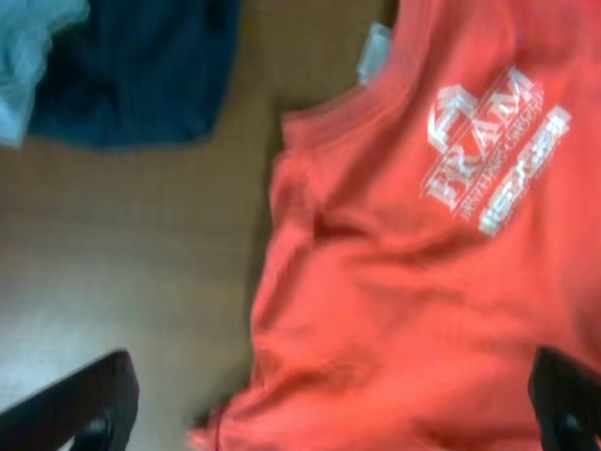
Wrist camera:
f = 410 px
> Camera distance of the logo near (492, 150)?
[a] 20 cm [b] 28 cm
[b] 28 cm
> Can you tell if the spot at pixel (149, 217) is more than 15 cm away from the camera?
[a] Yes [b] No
[a] Yes
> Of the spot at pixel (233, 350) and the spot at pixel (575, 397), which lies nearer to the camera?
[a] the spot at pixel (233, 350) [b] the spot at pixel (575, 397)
[b] the spot at pixel (575, 397)
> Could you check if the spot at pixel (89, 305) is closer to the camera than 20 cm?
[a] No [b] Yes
[a] No
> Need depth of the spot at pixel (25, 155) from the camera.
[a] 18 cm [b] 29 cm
[b] 29 cm
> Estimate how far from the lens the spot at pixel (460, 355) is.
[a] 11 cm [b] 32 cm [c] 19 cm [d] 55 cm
[b] 32 cm
